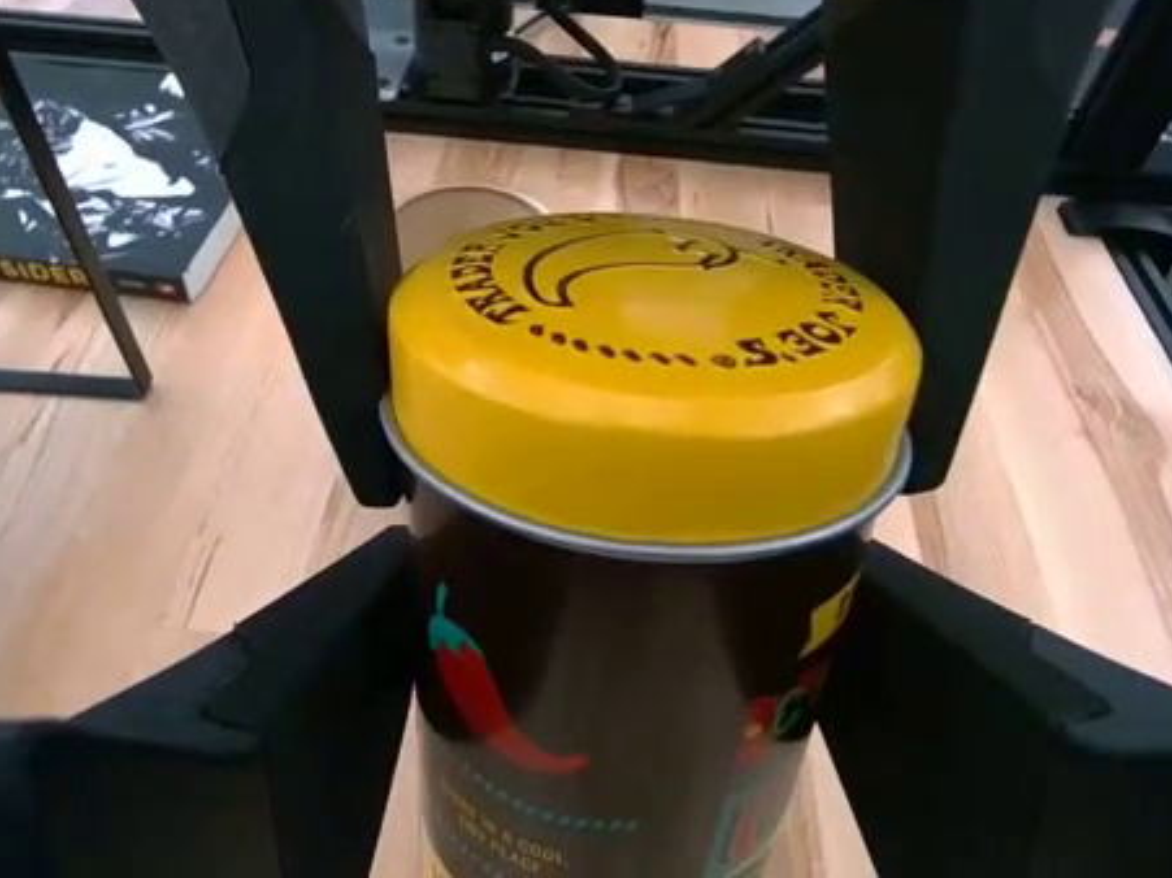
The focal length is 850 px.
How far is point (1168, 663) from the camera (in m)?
0.29
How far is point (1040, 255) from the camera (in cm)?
44.1
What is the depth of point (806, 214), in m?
0.46
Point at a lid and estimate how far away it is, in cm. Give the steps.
Pixel: (658, 370)
Edge pixels: (392, 360), (910, 400)
Size in pixels = sqrt((910 - 392)**2 + (400 - 360)**2) = 520 px
True size ~ 4.1 cm
Depth = focal length * true size / size in pixels = 850 * 4.1 / 520 = 6.7 cm
